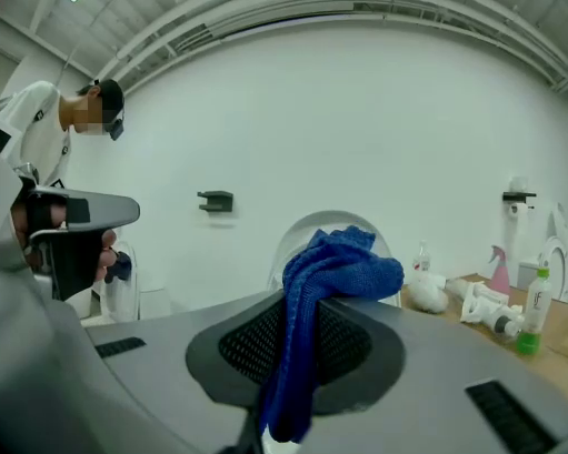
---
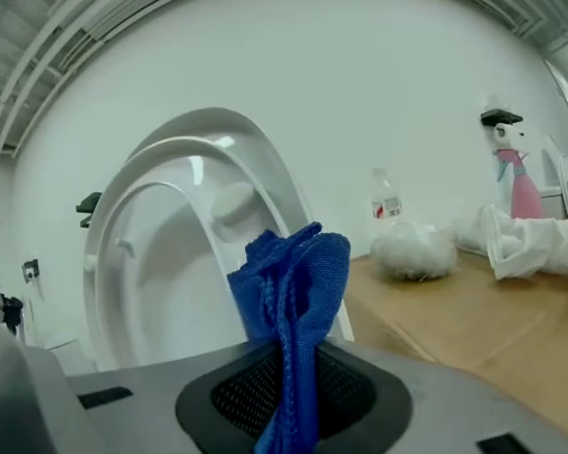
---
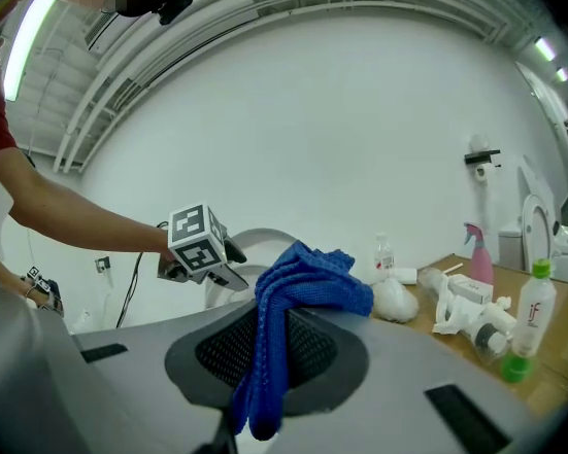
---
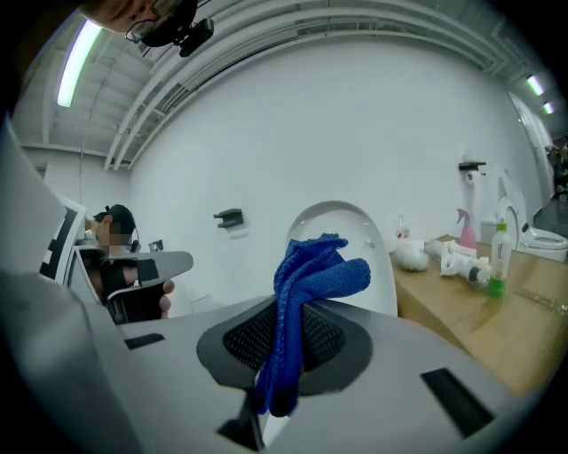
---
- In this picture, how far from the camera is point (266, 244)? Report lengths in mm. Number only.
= 869
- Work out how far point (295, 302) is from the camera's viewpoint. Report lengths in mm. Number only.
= 92
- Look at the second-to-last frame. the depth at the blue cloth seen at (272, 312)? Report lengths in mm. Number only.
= 93
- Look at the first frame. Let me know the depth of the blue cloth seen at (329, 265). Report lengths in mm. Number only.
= 99
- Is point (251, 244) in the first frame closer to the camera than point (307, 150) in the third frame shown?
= No
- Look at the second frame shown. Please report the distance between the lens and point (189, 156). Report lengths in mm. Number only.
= 191
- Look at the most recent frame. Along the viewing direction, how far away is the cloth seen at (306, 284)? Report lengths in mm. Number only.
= 95
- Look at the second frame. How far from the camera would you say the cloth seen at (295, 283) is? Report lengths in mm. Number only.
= 98
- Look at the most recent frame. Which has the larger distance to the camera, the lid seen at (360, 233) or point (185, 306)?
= point (185, 306)
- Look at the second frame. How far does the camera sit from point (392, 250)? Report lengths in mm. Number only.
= 271
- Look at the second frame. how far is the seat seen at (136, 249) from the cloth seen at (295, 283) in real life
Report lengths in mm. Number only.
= 299
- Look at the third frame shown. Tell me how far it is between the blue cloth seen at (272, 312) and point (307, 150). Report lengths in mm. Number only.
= 736
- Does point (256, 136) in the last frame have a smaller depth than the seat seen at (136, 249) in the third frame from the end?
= No
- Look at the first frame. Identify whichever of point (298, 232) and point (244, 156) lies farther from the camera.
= point (244, 156)
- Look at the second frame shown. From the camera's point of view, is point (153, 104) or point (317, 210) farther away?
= point (153, 104)
